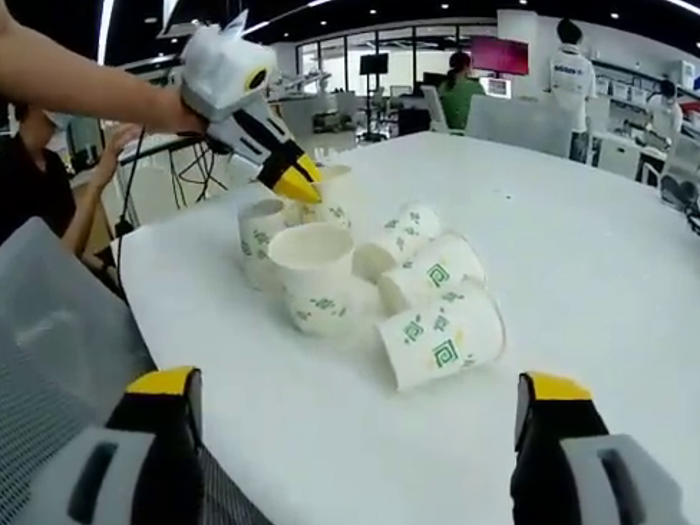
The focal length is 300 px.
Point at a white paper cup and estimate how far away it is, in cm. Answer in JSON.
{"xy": [309, 254], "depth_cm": 25.8}
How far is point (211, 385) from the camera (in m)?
0.209
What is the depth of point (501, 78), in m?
2.554
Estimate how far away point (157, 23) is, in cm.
318.7
